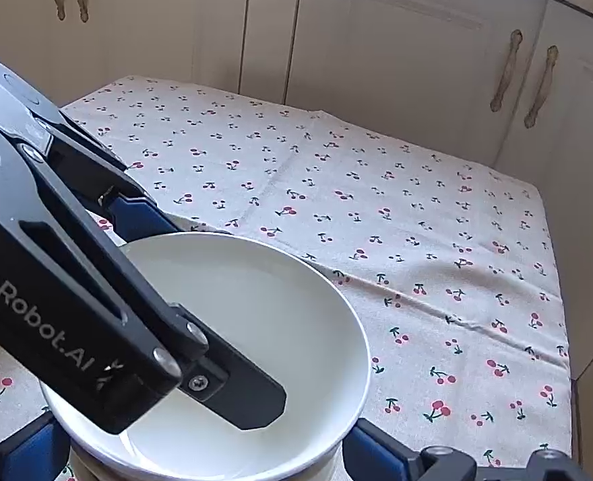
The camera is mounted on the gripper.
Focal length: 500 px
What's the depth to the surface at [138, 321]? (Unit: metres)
0.092 metres

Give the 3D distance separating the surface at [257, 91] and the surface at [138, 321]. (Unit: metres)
0.816 metres

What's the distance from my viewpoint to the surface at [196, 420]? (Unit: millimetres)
166 millimetres

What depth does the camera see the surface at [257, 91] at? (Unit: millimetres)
858 millimetres

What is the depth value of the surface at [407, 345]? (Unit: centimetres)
30.7 centimetres

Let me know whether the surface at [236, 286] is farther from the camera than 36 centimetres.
no

